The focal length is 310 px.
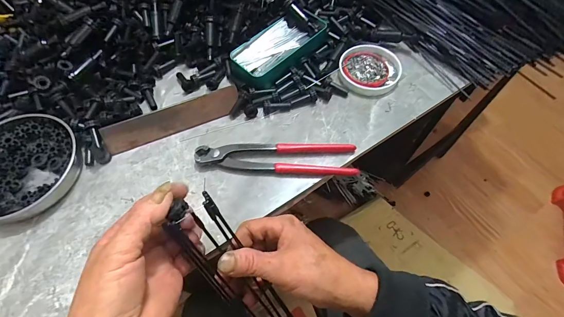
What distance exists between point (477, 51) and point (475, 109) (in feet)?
2.259

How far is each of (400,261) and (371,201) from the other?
242 millimetres

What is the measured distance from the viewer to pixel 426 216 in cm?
118.7

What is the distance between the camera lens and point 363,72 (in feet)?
1.522

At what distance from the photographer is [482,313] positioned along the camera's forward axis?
273 mm

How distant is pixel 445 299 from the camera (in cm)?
26.8

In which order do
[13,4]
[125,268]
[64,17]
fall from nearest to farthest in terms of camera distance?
[125,268], [64,17], [13,4]

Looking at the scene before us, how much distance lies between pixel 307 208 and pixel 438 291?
940 millimetres

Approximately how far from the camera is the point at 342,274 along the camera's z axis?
0.865ft

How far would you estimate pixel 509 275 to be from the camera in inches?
44.47

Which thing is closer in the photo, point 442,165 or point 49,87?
point 49,87

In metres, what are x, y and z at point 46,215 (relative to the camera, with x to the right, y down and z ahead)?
(-0.277, 0.067, 0.361)

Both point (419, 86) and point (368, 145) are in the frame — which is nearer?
point (368, 145)

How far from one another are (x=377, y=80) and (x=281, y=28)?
0.561 ft

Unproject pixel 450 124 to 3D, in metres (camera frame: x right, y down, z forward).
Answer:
(0.642, -0.131, 1.173)

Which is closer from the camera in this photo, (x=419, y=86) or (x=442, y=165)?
(x=419, y=86)

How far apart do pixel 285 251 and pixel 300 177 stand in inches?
4.98

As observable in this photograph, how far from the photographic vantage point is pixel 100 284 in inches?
7.59

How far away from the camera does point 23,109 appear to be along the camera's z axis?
0.417 m

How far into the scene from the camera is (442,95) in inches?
17.81

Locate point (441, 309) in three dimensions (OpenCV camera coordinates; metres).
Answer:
(0.135, 0.127, 0.259)

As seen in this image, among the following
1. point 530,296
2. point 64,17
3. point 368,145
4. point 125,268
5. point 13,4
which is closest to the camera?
point 125,268

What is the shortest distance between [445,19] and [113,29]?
0.521 m
